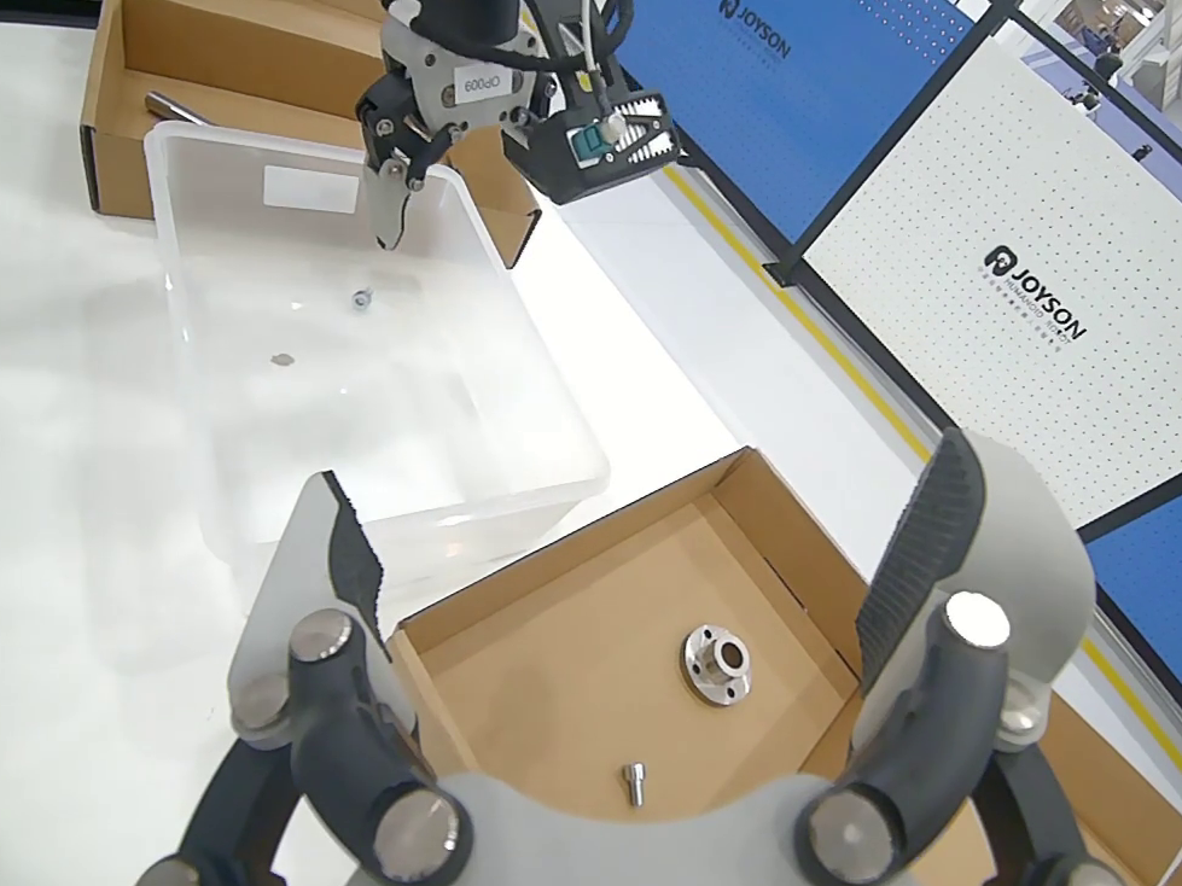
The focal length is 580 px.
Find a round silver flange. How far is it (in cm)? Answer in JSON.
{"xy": [714, 660], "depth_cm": 37.4}
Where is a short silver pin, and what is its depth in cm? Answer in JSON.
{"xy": [632, 782], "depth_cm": 31.4}
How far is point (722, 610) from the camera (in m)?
0.42
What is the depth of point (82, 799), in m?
0.20
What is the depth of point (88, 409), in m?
0.29
